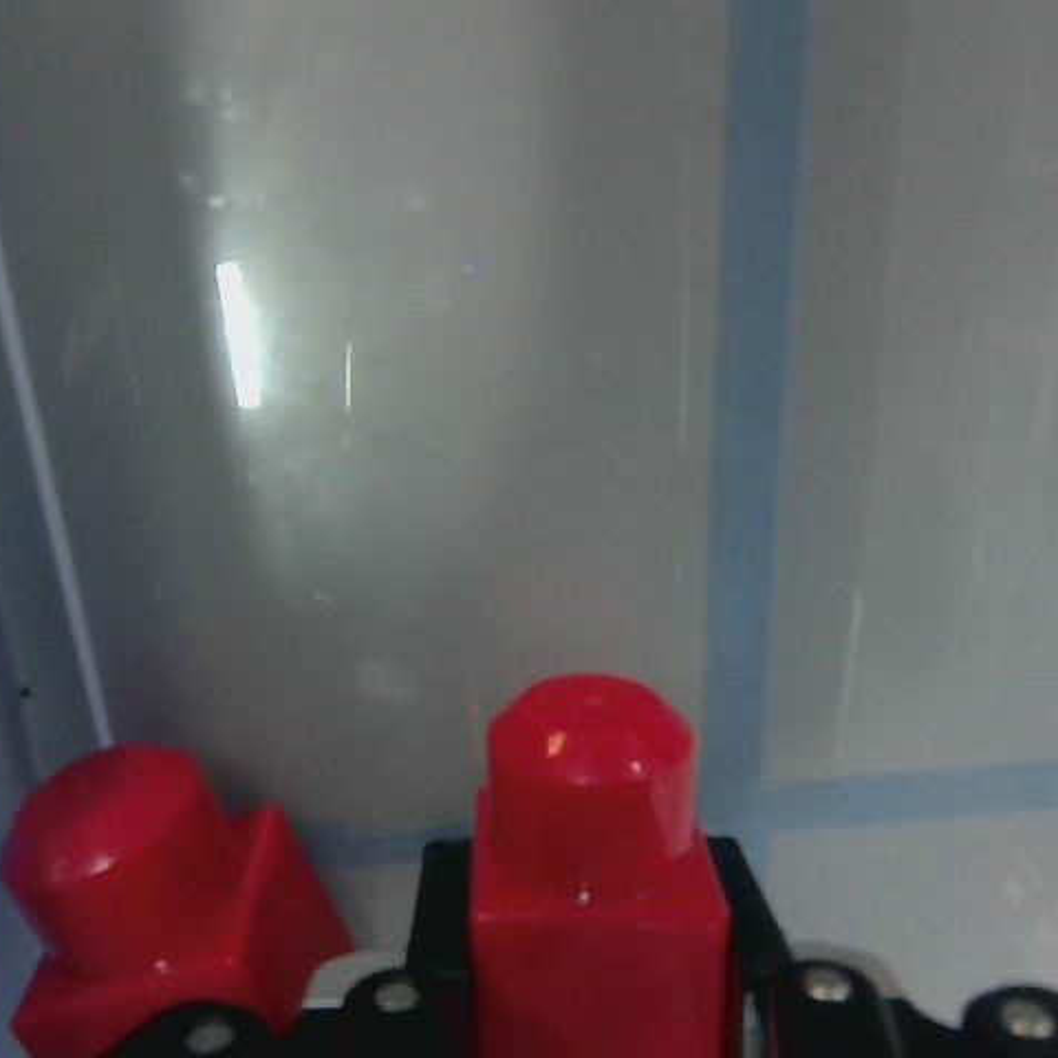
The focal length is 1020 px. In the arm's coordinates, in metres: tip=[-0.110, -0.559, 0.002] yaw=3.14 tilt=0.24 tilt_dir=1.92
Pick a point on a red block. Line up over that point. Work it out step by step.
Red block: pixel (600, 915)
Where the gripper would land: (571, 858)
Offset right in the image ≈ -0.003 m
Offset up in the image ≈ 0.026 m (measured parallel to the ground, though from here the point appears below the landing spot)
Image right, in the arm's axes = (cos(yaw), sin(yaw)) = (cos(3.14), sin(3.14)) = (-1.000, 0.002)
Image up, in the arm's axes = (-sin(yaw), cos(yaw)) = (-0.002, -1.000)
Move = offset right × image right + offset up × image up = -0.003 × (-1.000, 0.002) + 0.026 × (-0.002, -1.000) = (0.003, -0.026) m
Goal = tip + move = (-0.110, -0.559) + (0.003, -0.026) = (-0.107, -0.585) m
Distance to move = √(0.003² + (-0.026)²) = 0.026 m
Already lined up (within 0.02 m)? 0.026 ≥ 0.02, so no
